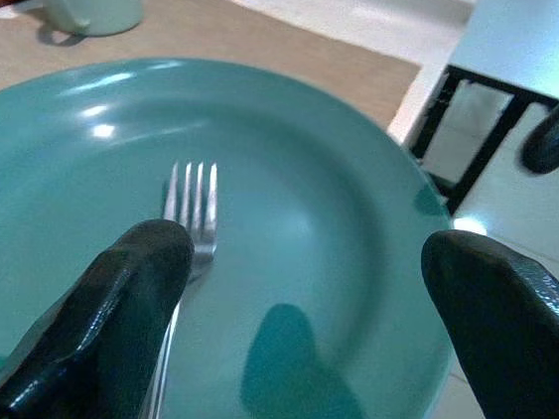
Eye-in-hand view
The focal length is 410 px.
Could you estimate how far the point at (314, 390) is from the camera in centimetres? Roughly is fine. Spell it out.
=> thirteen centimetres
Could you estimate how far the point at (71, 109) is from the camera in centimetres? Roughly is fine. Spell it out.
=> twenty centimetres
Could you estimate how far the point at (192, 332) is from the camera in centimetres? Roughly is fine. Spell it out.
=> fourteen centimetres
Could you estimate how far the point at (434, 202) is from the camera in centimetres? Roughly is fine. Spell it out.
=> sixteen centimetres
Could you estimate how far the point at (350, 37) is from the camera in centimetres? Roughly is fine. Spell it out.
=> thirty-six centimetres
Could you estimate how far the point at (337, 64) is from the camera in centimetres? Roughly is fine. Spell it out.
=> thirty-two centimetres
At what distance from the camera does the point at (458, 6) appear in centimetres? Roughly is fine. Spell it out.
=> forty centimetres
